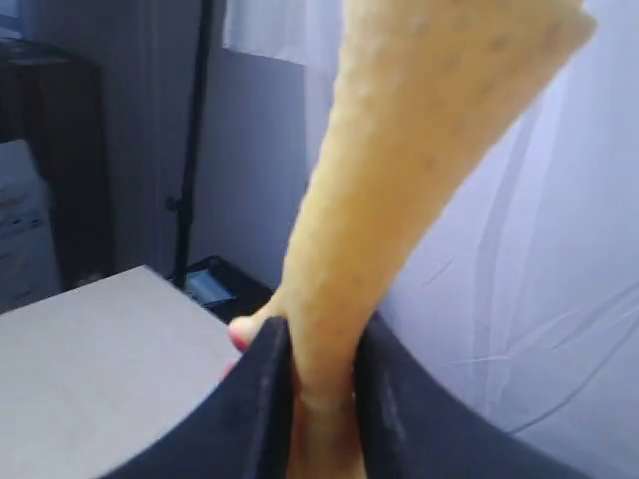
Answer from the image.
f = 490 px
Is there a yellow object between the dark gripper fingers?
Yes, a yellow object is between the dark gripper fingers.
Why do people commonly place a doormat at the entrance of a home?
A doormat allows people to wipe dirt and moisture from their shoes before entering.
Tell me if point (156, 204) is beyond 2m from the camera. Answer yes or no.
no
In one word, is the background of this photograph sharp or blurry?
Blurry.
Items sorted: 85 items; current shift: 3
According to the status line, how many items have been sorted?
85 items.
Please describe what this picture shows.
The picture shows a long yellow object held up close between dark gripper fingers, with a pale flat surface, a dark vertical pole and whitish sheeting behind it.
